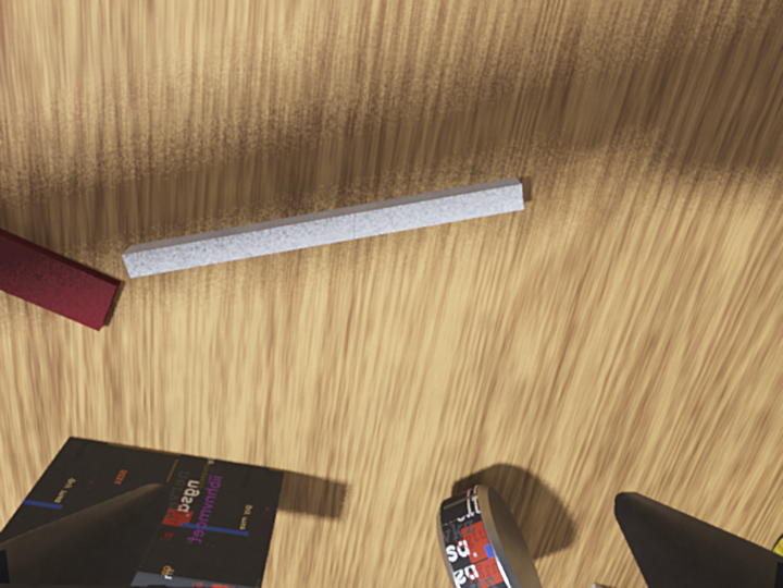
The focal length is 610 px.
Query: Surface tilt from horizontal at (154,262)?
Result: about 0 deg
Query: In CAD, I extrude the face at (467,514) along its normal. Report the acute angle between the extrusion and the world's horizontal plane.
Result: about 3 deg
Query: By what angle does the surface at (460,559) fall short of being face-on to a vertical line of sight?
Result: about 55 deg
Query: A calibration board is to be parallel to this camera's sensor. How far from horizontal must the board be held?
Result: about 25 deg
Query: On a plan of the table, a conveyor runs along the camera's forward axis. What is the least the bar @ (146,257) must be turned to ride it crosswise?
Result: about 10 deg
